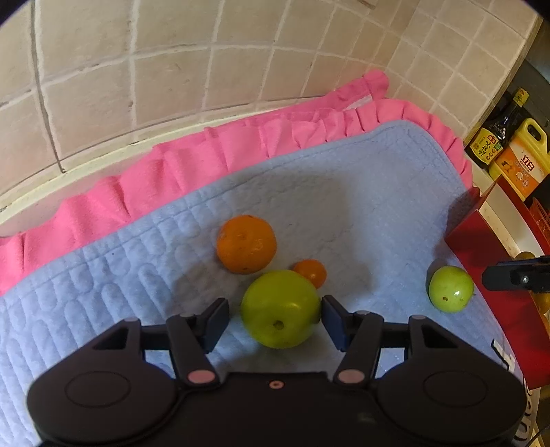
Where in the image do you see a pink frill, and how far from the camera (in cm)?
(192, 165), 20.9 cm

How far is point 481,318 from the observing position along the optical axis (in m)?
0.223

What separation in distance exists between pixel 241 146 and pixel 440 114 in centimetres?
37.2

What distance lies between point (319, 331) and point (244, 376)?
0.121 meters

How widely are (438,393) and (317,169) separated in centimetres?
25.3

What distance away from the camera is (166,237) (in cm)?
17.8

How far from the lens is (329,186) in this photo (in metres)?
0.262

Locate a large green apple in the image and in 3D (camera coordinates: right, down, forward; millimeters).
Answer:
(280, 308), at (2, 36, 134)

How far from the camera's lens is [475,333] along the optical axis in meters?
0.210

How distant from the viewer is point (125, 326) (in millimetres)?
82

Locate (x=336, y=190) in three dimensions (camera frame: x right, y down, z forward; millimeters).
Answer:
(63, -53, 262)

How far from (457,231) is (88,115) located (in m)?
0.405

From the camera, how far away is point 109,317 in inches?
5.23

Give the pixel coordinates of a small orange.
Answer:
(311,272)

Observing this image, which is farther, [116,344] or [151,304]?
[151,304]

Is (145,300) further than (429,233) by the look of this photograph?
No

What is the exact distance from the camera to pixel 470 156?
512 millimetres

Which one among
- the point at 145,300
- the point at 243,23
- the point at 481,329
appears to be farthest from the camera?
the point at 481,329

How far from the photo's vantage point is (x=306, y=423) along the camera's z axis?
0.147 feet

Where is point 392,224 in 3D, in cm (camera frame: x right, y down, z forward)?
(12.8, -1.8, 26.1)
